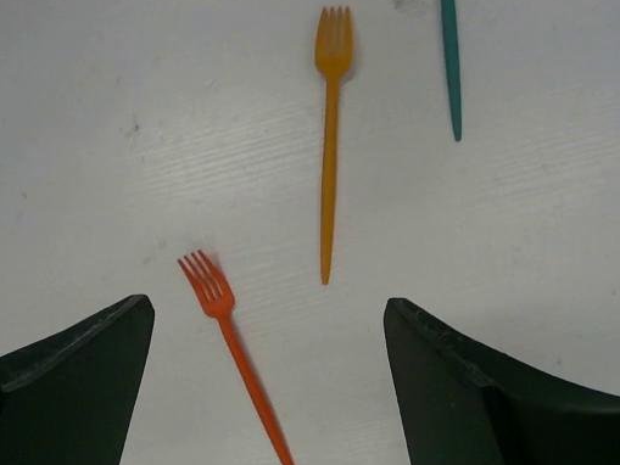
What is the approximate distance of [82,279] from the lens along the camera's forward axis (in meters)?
0.320

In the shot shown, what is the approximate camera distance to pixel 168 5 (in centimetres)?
31.7

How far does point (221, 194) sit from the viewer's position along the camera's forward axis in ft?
1.030

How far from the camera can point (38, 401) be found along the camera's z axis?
79 mm

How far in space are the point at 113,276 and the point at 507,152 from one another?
0.882ft

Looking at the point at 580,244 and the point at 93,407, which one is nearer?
the point at 93,407

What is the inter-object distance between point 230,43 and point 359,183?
12.5cm

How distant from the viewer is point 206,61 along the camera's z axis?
0.315 m

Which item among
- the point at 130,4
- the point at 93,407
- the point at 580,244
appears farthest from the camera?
the point at 130,4

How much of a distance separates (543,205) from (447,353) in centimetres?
23.8

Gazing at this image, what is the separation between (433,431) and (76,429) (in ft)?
0.248

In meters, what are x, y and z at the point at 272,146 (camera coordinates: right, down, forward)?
(-0.025, -0.056, 0.312)

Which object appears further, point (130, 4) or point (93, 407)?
point (130, 4)

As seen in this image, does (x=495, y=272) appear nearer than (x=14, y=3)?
Yes

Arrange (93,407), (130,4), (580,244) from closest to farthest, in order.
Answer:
(93,407) → (580,244) → (130,4)

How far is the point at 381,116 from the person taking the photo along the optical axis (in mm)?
307

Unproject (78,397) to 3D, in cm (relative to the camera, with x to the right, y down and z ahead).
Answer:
(-4.8, 3.4, 9.5)

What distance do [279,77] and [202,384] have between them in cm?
21.0

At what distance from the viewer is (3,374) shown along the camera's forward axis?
3.13 inches

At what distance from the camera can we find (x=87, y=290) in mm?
320

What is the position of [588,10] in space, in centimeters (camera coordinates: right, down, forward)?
(16.8, -13.4, 29.9)

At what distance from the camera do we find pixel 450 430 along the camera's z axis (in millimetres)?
92

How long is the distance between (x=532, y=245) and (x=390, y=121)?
0.117m
